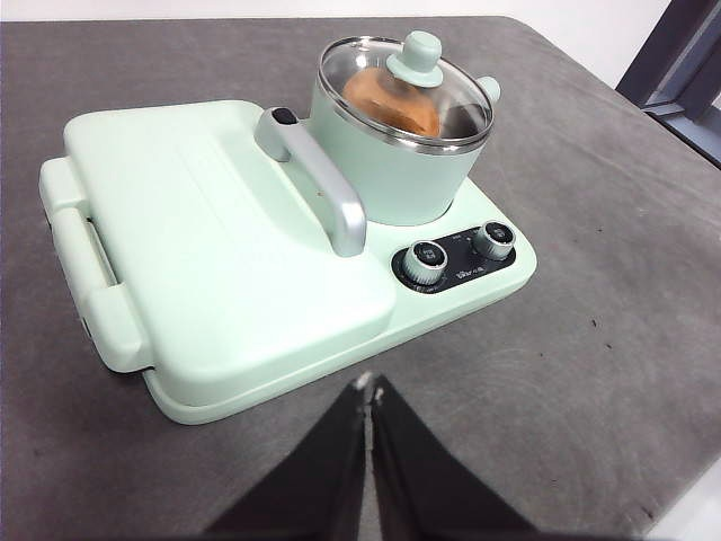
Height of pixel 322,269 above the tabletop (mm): 86
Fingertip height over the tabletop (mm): 241
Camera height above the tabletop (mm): 348
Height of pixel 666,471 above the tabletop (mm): 0
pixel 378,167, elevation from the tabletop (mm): 111
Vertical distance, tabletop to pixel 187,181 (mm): 86
